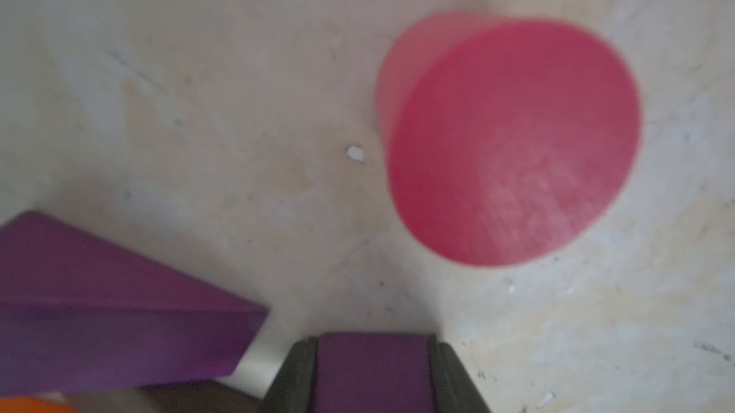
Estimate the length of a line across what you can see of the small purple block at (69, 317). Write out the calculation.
True size ~ 3.5 cm
Endpoints: (62, 223), (76, 391)
Size in pixels = sqrt((76 - 62)**2 + (391 - 223)**2) = 169 px
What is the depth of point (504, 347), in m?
0.095
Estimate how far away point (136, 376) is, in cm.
7.9
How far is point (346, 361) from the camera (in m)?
0.082
